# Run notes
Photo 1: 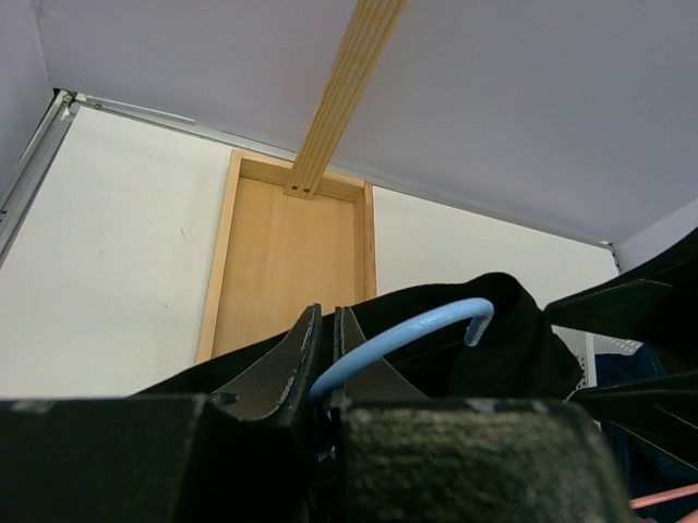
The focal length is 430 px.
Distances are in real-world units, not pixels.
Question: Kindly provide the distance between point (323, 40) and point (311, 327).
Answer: The distance is about 585 mm.

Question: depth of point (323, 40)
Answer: Its depth is about 598 mm.

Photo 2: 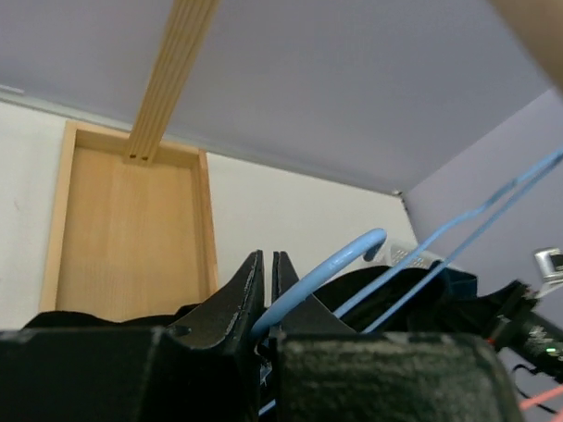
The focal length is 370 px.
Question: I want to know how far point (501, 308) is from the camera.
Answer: Looks like 437 mm.

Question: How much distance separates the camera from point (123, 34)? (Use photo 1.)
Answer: I'd estimate 600 mm.

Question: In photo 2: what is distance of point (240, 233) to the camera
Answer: Estimated at 705 mm.

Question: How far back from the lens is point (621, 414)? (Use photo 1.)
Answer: I'd estimate 225 mm.

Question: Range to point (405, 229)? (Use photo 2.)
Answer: Somewhere near 1009 mm.

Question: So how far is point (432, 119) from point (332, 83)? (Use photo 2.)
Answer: Roughly 292 mm in a straight line.

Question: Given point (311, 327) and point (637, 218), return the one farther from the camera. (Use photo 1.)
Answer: I'd go with point (637, 218).

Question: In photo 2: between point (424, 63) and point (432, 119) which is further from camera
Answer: point (432, 119)

